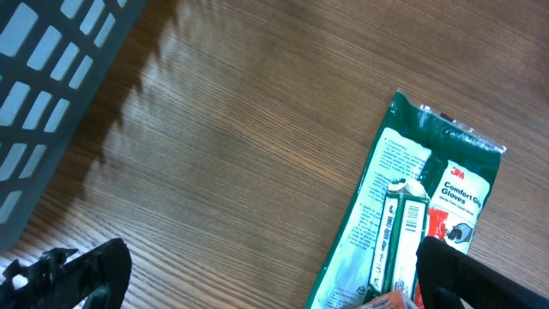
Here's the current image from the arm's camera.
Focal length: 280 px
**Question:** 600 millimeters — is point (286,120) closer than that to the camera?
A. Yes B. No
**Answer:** A

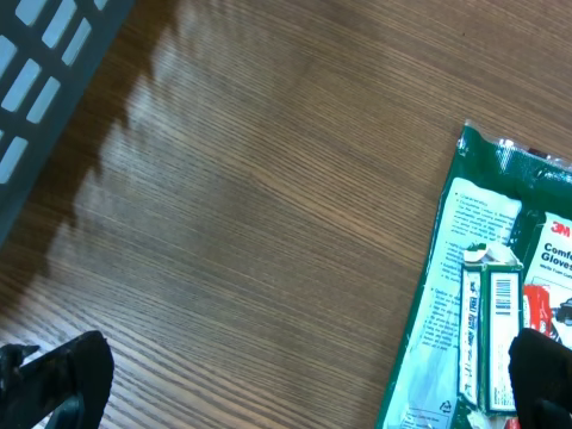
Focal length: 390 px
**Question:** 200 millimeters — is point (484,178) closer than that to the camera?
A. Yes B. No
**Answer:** B

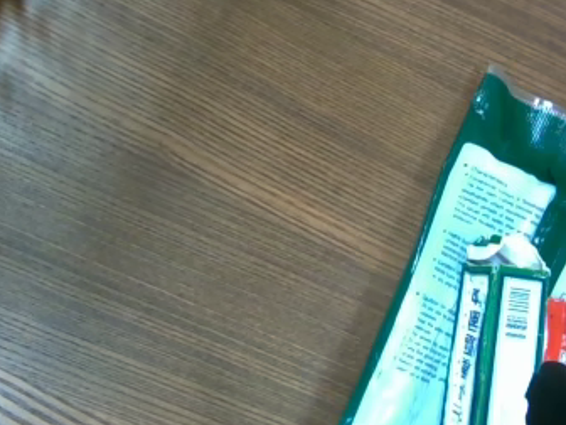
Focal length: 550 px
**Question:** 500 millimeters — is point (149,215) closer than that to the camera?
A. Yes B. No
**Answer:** A

